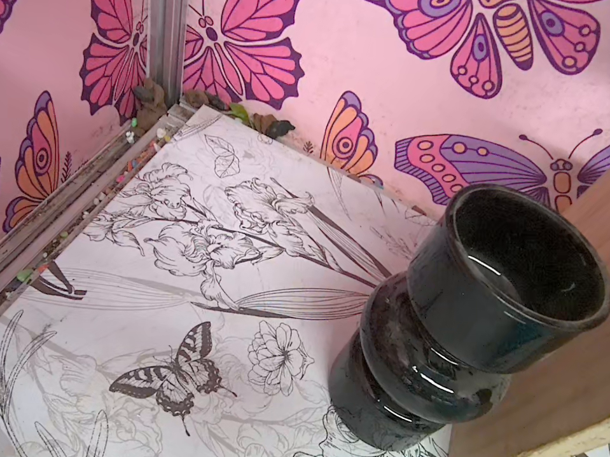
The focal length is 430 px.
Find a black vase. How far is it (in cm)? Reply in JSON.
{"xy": [409, 355], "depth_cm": 25.8}
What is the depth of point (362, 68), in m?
0.466
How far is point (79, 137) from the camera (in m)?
0.459
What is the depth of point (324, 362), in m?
0.365
